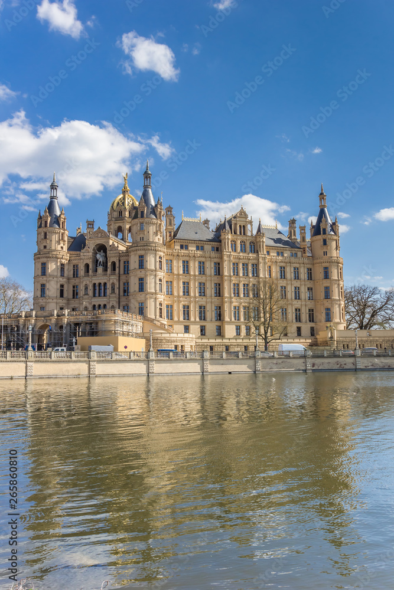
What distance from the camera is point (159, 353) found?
48469mm

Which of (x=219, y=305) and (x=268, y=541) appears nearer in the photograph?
(x=268, y=541)

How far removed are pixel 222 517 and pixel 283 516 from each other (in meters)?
1.19

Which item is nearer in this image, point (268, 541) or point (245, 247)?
point (268, 541)

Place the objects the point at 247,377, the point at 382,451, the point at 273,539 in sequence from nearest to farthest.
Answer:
the point at 273,539, the point at 382,451, the point at 247,377

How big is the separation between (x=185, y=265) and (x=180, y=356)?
89.4 ft

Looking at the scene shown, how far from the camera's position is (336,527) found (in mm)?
8203

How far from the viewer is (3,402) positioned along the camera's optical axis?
24.8 metres

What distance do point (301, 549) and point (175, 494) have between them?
133 inches

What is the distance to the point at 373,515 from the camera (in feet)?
28.7

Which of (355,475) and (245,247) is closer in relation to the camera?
(355,475)

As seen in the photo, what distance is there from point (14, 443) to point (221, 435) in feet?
23.2

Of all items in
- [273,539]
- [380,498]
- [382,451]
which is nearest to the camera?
[273,539]

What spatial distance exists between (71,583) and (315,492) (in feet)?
18.9

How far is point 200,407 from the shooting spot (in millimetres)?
22516

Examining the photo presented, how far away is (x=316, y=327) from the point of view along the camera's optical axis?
76875mm

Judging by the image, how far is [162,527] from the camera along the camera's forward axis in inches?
325

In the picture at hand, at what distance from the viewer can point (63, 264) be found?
2820 inches

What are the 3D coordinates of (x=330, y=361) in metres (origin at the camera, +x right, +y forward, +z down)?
(15.77, 52.25, 7.92)

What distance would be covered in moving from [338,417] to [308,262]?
202ft

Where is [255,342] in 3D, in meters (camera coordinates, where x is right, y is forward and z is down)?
(9.57, 72.44, 7.79)

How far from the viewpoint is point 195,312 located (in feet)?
237

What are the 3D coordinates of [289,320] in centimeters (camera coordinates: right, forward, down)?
(1572, 7550, 428)
